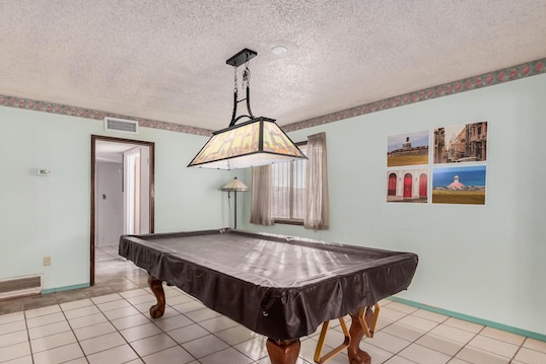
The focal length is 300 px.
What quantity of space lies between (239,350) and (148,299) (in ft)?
5.90

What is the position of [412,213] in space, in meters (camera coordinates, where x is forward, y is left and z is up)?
(3.59, -1.66, -0.38)

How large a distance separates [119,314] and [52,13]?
2865mm

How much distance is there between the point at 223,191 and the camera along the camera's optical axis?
5.84 m

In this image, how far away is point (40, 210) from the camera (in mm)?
3906

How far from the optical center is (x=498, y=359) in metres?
2.40

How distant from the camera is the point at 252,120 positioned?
242cm

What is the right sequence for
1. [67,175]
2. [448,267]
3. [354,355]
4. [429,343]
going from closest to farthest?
1. [354,355]
2. [429,343]
3. [448,267]
4. [67,175]

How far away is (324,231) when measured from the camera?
14.8ft

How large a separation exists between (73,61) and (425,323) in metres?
4.30

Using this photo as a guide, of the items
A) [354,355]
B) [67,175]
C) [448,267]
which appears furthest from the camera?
[67,175]

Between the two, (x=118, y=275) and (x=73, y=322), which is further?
(x=118, y=275)

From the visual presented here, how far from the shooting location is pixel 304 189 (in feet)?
15.9

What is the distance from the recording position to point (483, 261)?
3.06 metres

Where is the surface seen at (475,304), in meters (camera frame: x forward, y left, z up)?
(3.11, -2.09, -1.27)

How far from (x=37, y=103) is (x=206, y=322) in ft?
11.8

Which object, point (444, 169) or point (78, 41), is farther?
point (444, 169)

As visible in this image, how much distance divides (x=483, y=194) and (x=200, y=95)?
333cm

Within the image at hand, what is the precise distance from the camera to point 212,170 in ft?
18.5

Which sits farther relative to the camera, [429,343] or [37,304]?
[37,304]

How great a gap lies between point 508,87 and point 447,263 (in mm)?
1872

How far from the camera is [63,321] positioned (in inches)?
119

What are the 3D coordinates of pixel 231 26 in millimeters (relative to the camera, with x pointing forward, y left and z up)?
(2211, 301, 1131)
